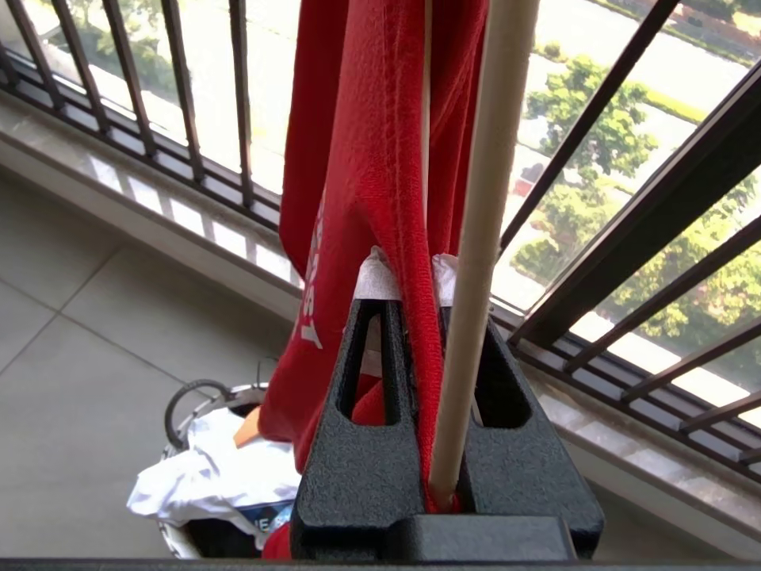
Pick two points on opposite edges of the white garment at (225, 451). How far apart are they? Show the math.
Physical span ≈ 16.9 cm
Opposite edges: (205, 518), (237, 416)
Apparent span = √((237 - 205)² + (518 - 416)²) = 107 px
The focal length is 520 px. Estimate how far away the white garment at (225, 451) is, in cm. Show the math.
Depth = focal length · physical span / apparent span = 520 · 16.9 / 107 = 82.1 cm
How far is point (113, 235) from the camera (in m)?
1.441
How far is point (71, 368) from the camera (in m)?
1.221
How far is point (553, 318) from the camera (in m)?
0.933
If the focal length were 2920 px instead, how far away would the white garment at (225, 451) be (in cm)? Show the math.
Depth = focal length · physical span / apparent span = 2920 · 16.9 / 107 = 461.2 cm
